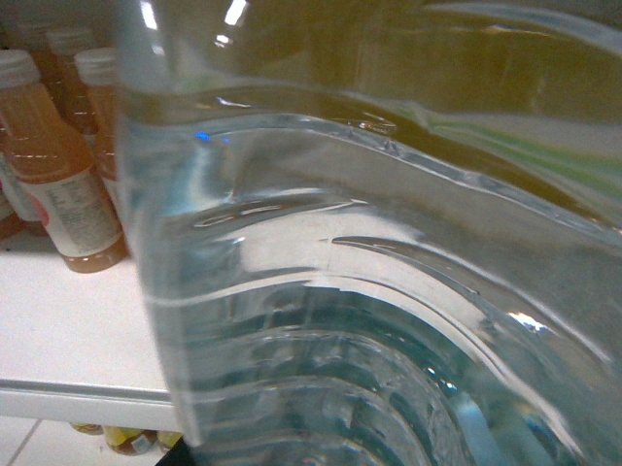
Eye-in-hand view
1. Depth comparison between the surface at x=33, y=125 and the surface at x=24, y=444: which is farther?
surface at x=24, y=444
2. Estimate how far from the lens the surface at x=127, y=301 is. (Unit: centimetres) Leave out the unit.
35.6
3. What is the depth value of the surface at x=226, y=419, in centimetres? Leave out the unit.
6.7
